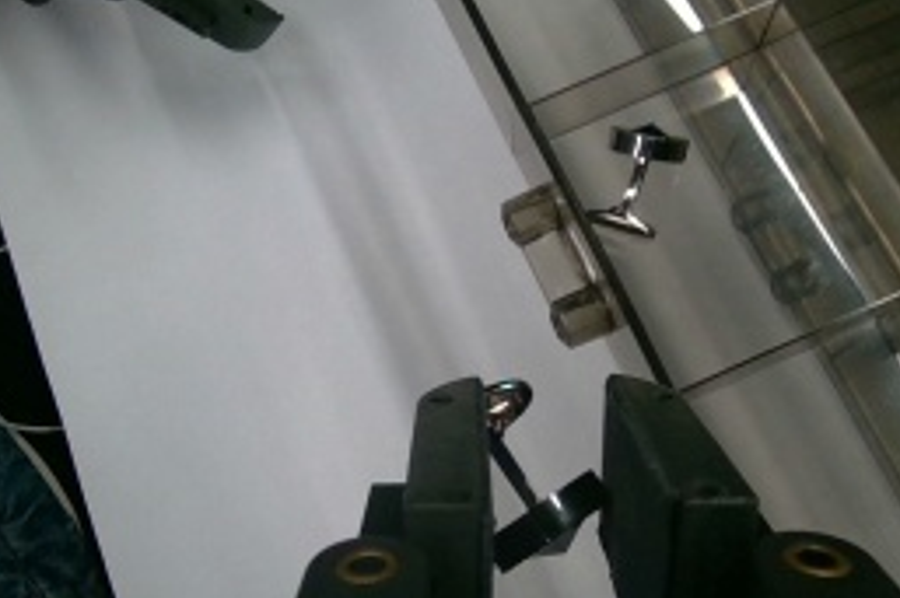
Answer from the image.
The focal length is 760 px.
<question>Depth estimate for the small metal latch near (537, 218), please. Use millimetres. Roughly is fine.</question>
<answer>161</answer>
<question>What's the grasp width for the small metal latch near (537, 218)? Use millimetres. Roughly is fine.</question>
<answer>12</answer>
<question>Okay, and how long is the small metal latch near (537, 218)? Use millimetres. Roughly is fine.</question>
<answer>35</answer>
